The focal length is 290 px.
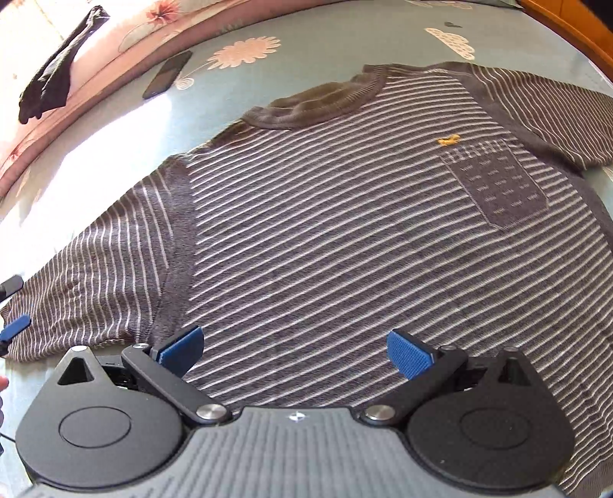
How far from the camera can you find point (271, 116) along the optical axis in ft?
1.051

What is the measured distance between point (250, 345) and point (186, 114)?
36.2cm

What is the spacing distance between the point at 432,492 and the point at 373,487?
0.011m

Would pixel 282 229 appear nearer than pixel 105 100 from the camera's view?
Yes

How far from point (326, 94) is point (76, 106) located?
72.8 cm

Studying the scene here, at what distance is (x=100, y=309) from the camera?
26.6 centimetres

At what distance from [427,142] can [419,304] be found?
17.4 centimetres

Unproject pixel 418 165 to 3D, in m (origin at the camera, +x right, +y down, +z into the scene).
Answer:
(0.121, -0.099, 0.256)

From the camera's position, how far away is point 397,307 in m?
0.215

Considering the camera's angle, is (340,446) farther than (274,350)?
No

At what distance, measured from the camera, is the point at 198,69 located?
44.8 cm

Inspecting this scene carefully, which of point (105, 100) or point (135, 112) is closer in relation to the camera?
point (135, 112)

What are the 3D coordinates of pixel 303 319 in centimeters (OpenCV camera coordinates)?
(0.4, 4.5, 22.9)

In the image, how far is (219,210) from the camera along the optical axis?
0.936ft

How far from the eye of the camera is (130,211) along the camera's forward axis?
1.049ft

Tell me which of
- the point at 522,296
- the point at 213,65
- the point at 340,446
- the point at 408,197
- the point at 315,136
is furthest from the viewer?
the point at 213,65

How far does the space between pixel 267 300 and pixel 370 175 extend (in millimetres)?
153

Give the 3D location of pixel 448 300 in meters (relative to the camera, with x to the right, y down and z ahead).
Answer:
(0.121, 0.029, 0.206)

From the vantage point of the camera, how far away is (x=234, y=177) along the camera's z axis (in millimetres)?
299

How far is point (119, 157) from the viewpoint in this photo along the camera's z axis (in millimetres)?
386

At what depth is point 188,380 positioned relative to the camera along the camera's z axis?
22.2 cm

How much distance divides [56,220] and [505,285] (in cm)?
65.2

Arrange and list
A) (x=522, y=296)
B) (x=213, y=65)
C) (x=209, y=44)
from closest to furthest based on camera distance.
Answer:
(x=522, y=296) < (x=213, y=65) < (x=209, y=44)
